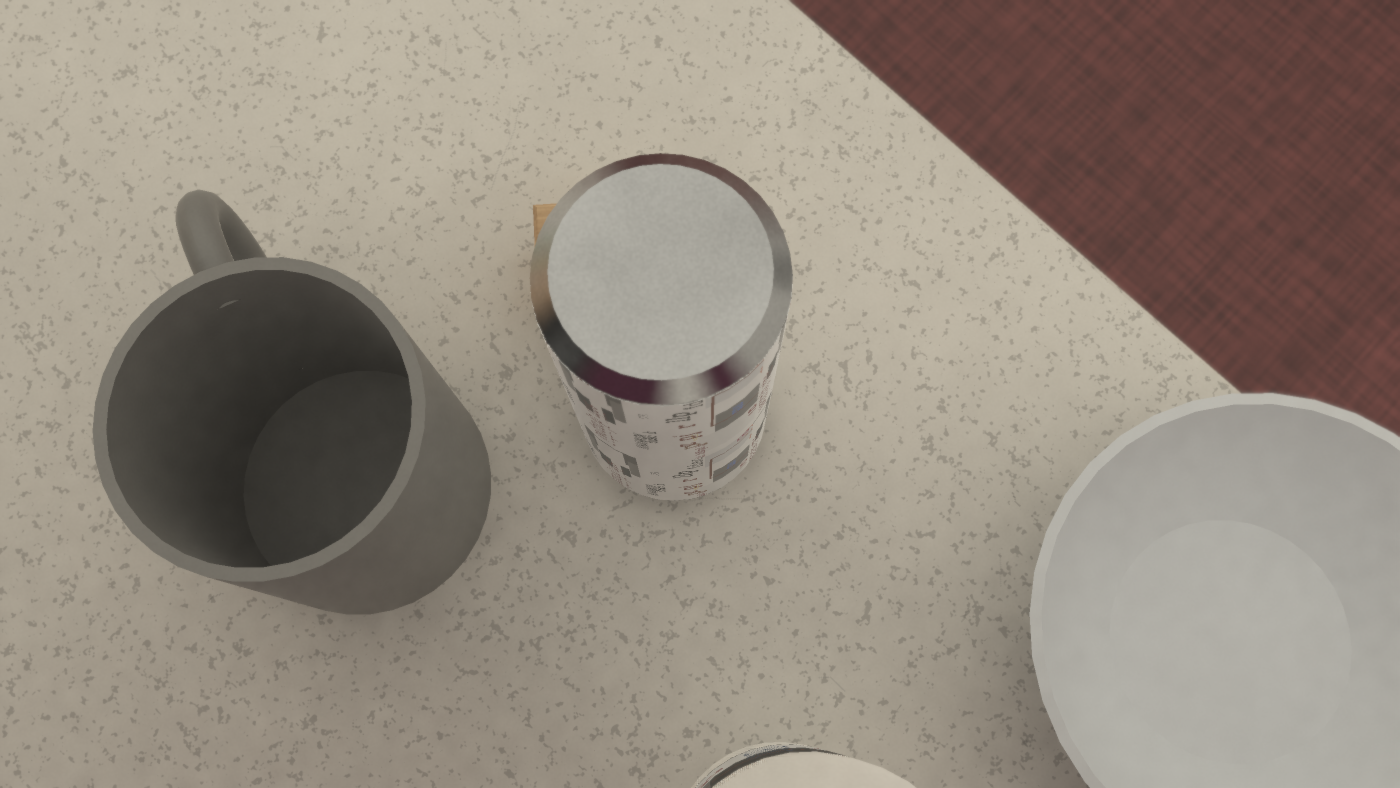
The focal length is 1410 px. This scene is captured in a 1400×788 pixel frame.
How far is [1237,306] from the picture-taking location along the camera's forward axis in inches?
44.21

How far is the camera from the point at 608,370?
0.275 meters

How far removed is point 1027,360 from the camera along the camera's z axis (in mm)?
414

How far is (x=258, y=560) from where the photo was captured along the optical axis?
38.6 cm

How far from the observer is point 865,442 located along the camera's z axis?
16.07 inches

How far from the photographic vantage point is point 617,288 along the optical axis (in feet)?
0.915

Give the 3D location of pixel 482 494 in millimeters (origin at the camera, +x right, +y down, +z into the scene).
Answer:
(-60, 28, 391)

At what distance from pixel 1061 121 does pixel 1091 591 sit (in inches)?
33.09

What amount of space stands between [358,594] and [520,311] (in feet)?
0.341

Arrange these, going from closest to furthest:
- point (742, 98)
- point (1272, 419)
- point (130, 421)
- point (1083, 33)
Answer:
point (130, 421)
point (1272, 419)
point (742, 98)
point (1083, 33)

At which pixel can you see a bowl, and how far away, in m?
(1227, 601), 0.394 m

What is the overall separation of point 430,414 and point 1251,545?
0.234 m

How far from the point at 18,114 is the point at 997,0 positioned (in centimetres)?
91.4

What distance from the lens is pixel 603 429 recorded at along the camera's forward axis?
1.058ft

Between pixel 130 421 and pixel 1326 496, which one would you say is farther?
pixel 1326 496

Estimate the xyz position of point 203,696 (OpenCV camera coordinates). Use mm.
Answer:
(-138, 84, 392)

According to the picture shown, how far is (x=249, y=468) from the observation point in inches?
15.85

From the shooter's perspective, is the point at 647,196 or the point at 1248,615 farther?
the point at 1248,615
